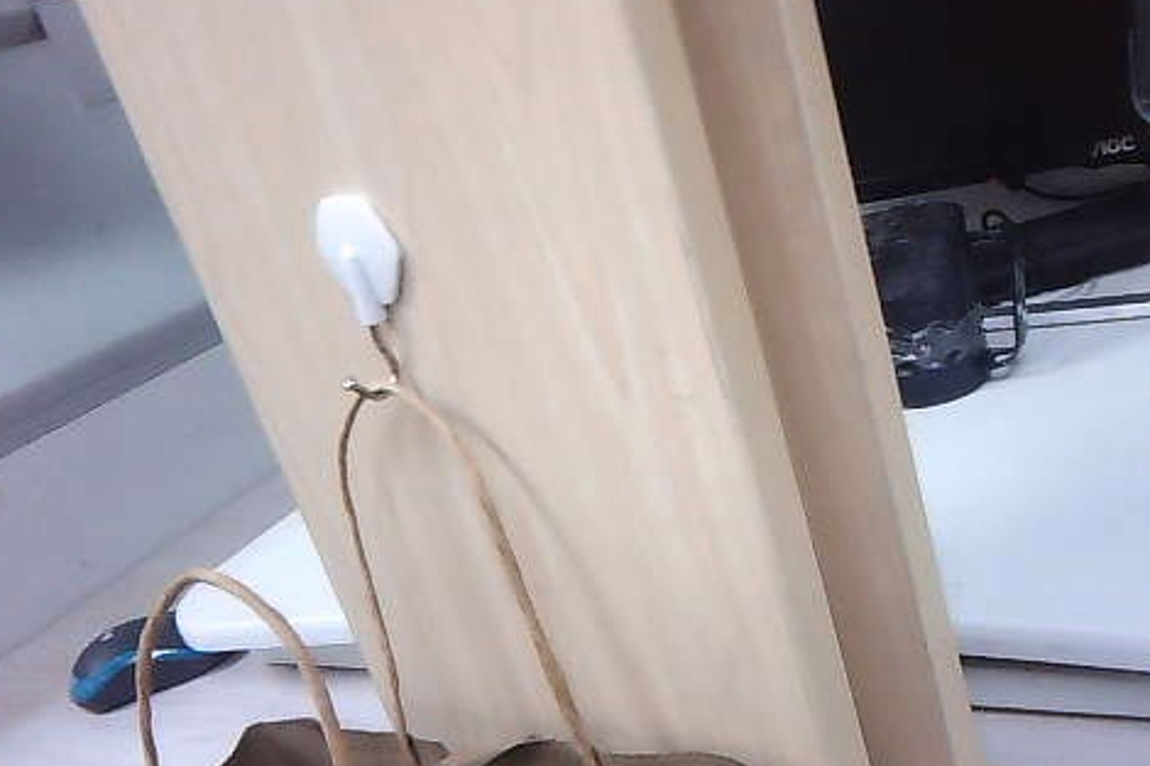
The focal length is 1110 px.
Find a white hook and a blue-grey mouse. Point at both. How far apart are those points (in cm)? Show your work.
White hook: at (360, 253), depth ≈ 28.8 cm
Blue-grey mouse: at (106, 666), depth ≈ 66.7 cm
Gap in the image plane ≈ 33.9 cm
Depth gap = 66.7 - 28.8 = 37.9 cm
Distance = sqrt(gap in the image plane^2 + depth gap^2) = sqrt(33.9^2 + 37.9^2) = 50.8 cm
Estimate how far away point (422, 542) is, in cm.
34.2
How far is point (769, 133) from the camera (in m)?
0.276
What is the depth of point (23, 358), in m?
0.810
